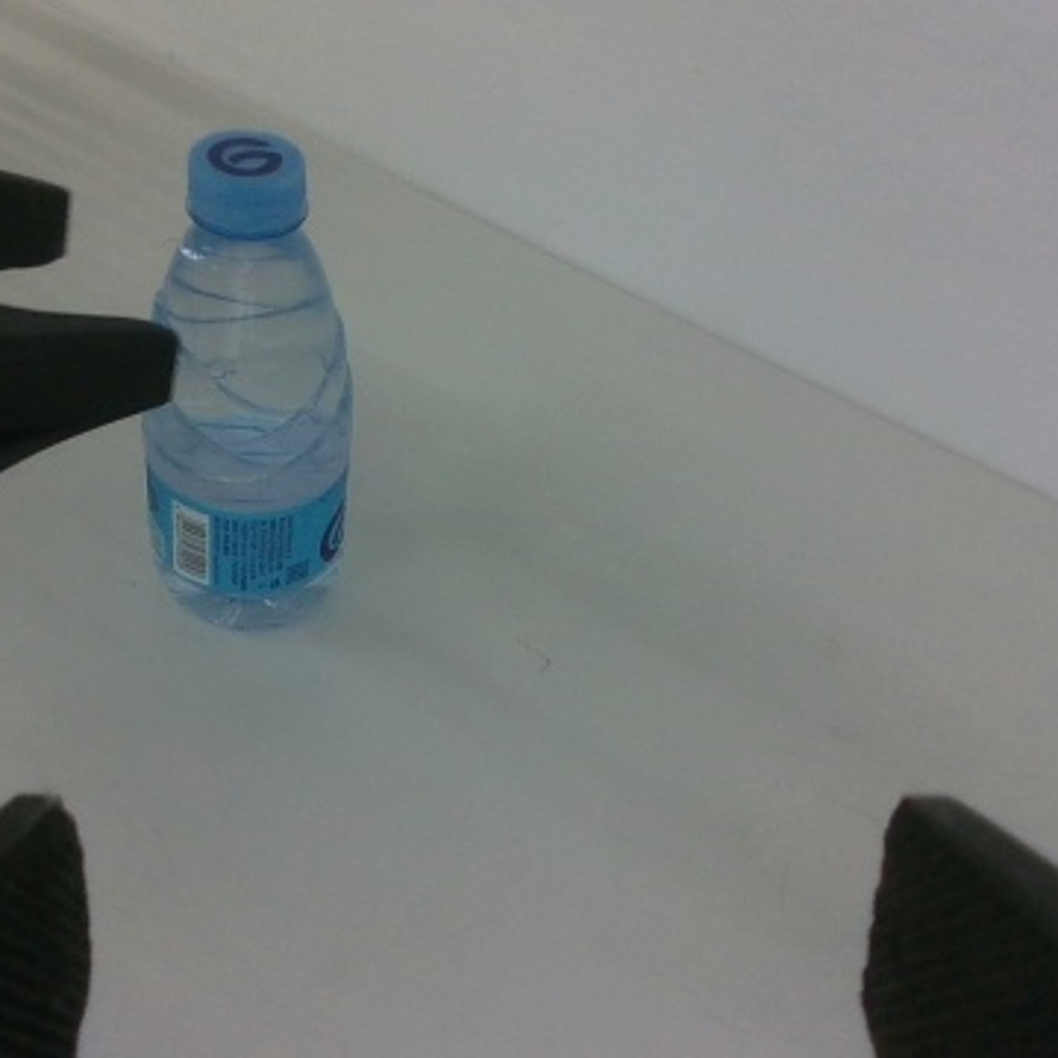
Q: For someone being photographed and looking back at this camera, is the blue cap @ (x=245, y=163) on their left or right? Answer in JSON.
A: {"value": "right"}
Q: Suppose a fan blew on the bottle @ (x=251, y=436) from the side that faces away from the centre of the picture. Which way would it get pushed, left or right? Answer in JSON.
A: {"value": "right"}
